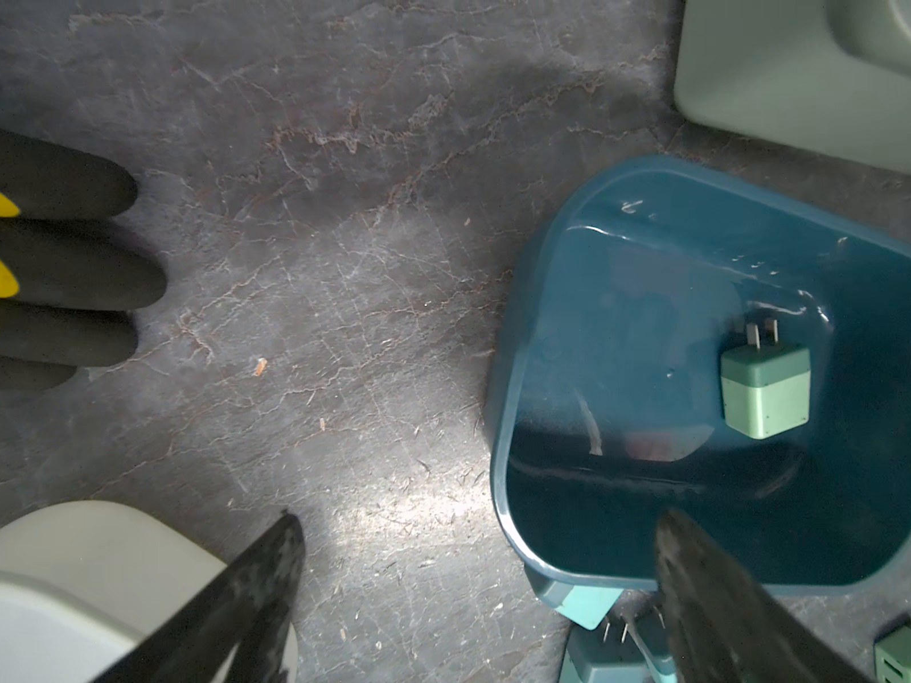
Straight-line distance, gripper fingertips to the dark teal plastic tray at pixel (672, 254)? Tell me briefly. Around 19.1 centimetres, I'd say.
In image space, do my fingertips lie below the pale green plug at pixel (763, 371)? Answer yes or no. Yes.
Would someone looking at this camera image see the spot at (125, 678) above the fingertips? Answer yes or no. No.
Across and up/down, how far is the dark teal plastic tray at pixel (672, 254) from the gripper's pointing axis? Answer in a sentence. The gripper should go 11.3 centimetres to the right and 2.7 centimetres up.
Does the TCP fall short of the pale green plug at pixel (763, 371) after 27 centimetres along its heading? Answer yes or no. No.
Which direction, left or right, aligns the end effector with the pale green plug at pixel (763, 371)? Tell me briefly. My answer: right.
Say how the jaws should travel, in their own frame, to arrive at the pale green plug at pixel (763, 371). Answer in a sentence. In the gripper's frame, the offset from the fingertips to the pale green plug at pixel (763, 371) is 16.2 centimetres to the right, 2.7 centimetres down and 12.0 centimetres forward.
